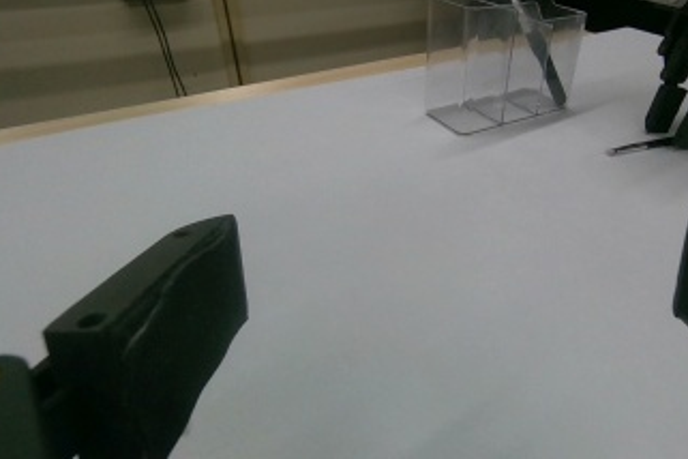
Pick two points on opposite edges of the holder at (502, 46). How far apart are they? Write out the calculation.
Physical size: about 13.0 cm
Edge pixels: (427, 58), (575, 58)
Apparent size = 575 - 427 = 148 px
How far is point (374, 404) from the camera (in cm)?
18.3
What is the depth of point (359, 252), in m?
0.260
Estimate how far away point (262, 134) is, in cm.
37.8
